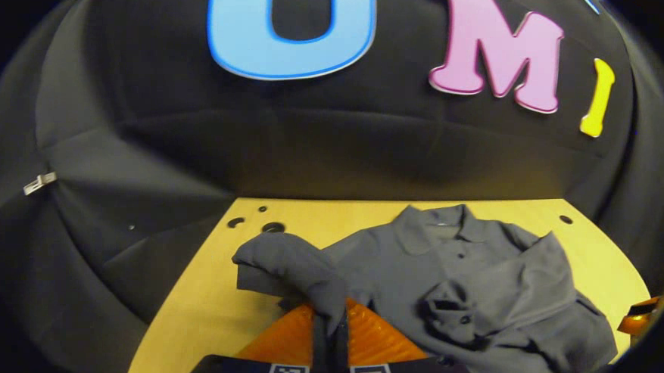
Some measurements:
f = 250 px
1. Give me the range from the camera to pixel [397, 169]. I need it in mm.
About 526 mm.
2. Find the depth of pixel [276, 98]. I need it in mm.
About 415 mm.
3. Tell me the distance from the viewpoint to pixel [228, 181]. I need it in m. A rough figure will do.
About 0.57 m.
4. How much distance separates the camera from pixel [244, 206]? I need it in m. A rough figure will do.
About 0.60 m.
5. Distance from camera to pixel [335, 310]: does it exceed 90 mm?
Yes.
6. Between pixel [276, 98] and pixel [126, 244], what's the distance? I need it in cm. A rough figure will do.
About 58 cm.
